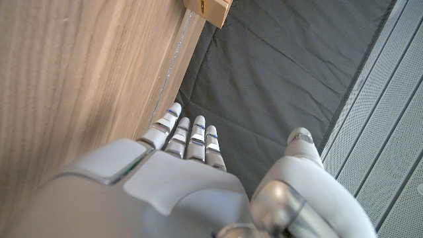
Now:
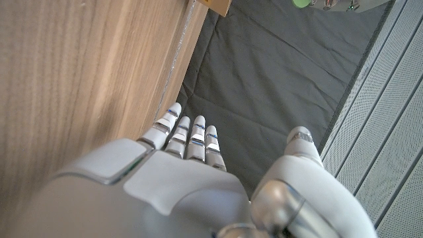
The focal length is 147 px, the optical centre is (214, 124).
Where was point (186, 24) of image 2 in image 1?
[182, 33]
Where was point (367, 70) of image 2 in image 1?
[362, 81]
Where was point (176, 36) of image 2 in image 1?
[171, 46]
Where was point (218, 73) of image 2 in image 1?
[215, 80]
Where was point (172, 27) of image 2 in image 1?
[167, 37]
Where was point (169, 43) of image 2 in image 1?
[164, 53]
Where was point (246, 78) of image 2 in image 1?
[242, 87]
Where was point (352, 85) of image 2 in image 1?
[347, 97]
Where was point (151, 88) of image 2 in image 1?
[144, 97]
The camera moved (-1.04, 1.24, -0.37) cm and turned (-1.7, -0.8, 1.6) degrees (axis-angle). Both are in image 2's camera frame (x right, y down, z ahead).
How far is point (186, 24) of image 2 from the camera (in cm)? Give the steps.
In image 1: (182, 33)
Lens distortion: small, but non-square pixels can throw off triangulation
Depth by eye ≈ 37.6 cm
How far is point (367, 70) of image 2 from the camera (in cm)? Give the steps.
In image 1: (362, 81)
Lens distortion: small, but non-square pixels can throw off triangulation
Depth by eye ≈ 132.7 cm
